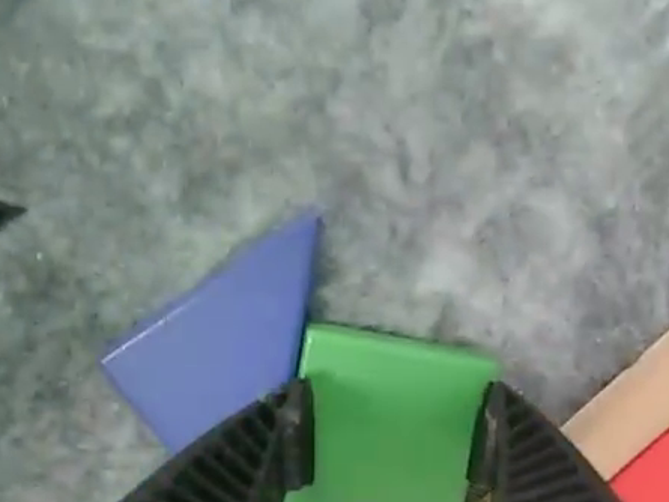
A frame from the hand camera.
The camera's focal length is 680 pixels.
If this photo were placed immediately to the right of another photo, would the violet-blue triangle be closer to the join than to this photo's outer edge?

yes

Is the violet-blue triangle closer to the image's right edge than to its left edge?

no

